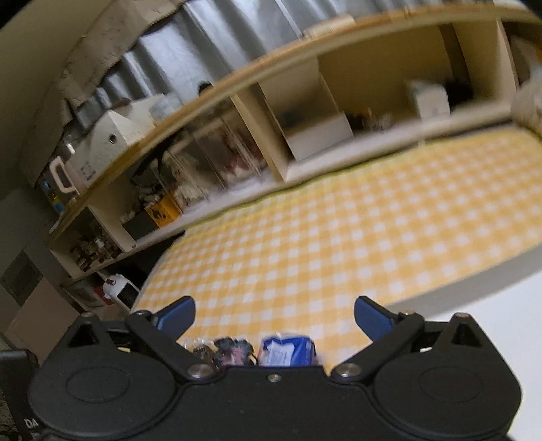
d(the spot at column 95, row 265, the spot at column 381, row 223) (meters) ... 1.273
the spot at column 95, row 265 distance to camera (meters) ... 1.026
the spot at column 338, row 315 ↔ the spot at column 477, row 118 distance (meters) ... 0.575
